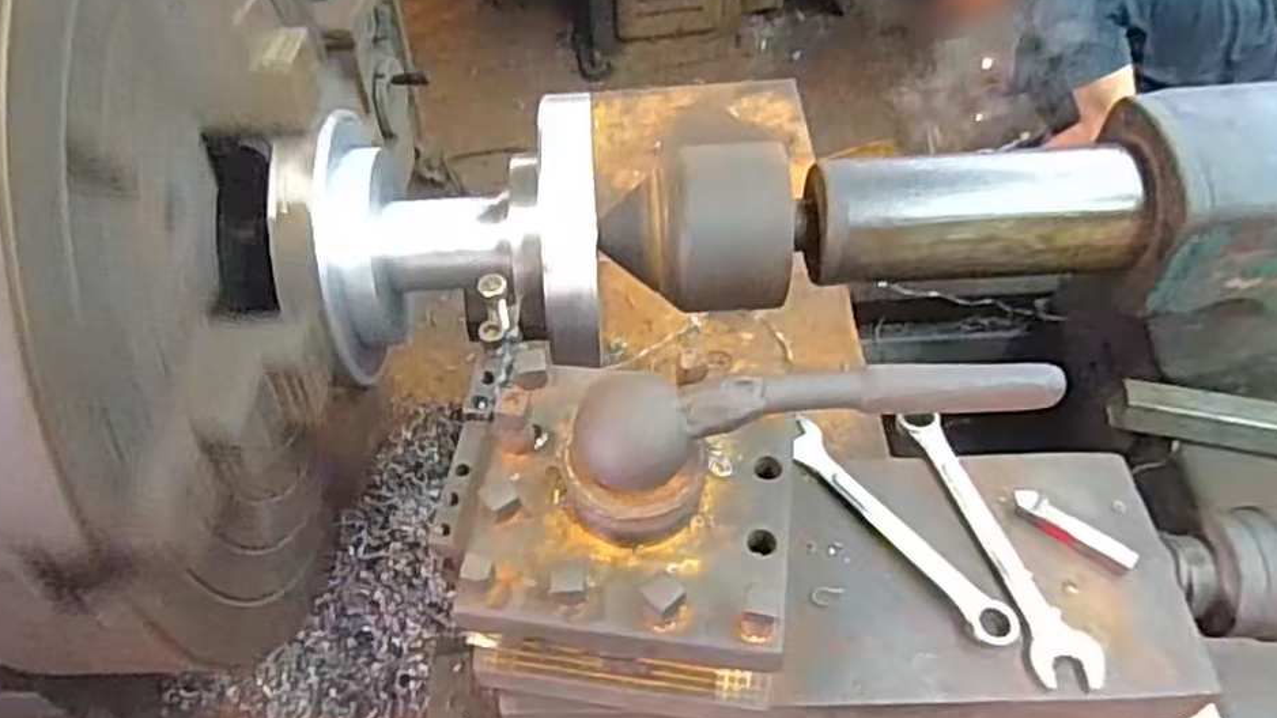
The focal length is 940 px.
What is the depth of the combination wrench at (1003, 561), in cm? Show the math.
Edges: (897, 416), (1091, 691)
Physical size across the line of sight ≈ 17.3 cm
Size in the image = √((1091 - 897)² + (691 - 416)²) = 337 px
Depth = focal length · physical size / size in the image = 940 · 17.3 / 337 = 48.3 cm
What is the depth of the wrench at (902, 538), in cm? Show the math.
Edges: (796, 430), (1014, 645)
Physical size across the line of sight ≈ 15.9 cm
Size in the image = √((1014 - 796)² + (645 - 430)²) = 306 px
Depth = focal length · physical size / size in the image = 940 · 15.9 / 306 = 48.8 cm
